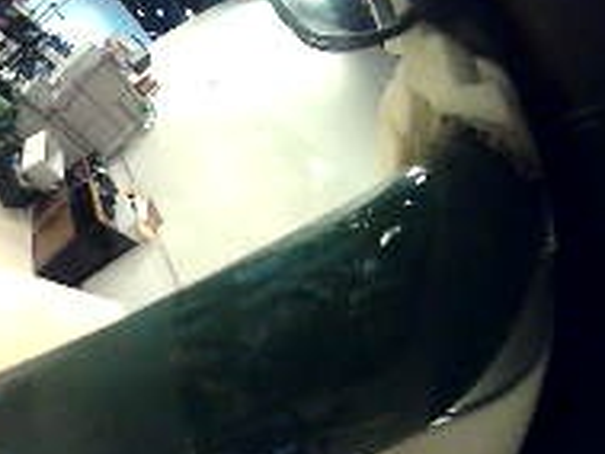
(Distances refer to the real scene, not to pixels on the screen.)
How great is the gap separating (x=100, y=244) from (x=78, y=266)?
0.904ft

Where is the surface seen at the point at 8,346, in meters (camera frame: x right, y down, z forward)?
(-0.568, 0.255, 0.187)

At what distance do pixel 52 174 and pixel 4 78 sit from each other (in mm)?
2231

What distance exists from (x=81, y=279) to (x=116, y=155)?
130.3cm

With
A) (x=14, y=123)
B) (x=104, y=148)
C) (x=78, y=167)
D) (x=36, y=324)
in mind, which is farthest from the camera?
(x=104, y=148)

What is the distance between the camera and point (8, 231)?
29.79 inches

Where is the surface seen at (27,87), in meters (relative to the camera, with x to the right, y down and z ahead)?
(-1.610, -1.206, 0.847)

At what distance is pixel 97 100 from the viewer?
137.0 centimetres

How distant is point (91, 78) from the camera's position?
1.236 m

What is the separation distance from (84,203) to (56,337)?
1245 mm

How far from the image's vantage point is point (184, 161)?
1743 millimetres

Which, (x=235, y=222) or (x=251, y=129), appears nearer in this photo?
(x=235, y=222)

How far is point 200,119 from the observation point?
1.943 m

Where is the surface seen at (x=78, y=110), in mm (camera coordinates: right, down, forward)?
(-1511, -1073, 1276)

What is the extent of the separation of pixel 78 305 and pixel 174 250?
91.2 centimetres

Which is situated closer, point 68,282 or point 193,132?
point 68,282

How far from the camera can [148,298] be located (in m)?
1.250

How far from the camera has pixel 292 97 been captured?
200.3cm

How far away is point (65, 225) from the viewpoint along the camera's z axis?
1.029 meters

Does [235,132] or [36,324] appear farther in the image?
[235,132]

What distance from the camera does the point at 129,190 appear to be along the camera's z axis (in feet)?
4.555

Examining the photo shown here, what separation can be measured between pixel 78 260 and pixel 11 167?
0.943 m

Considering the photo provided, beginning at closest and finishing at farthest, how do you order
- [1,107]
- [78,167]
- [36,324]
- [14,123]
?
[36,324] < [1,107] < [14,123] < [78,167]
